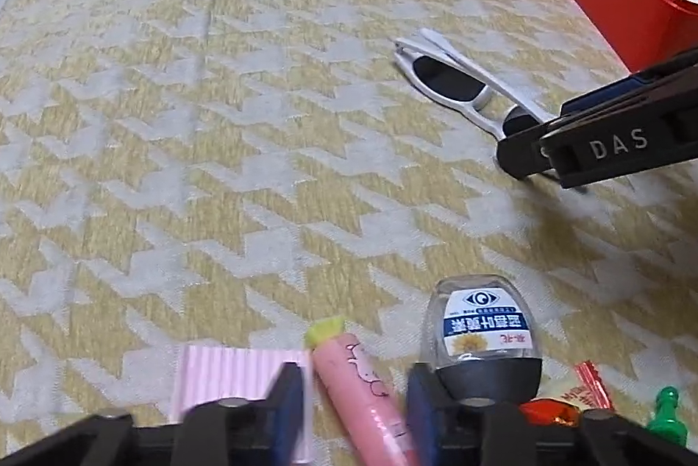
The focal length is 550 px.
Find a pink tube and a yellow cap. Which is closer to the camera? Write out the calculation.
Pink tube: at (369, 414), depth ≈ 15.1 cm
Yellow cap: at (329, 327), depth ≈ 17.6 cm
Comparison: 15.1 < 17.6
Answer: pink tube
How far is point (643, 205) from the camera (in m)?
0.24
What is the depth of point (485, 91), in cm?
27.6
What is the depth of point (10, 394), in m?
0.17
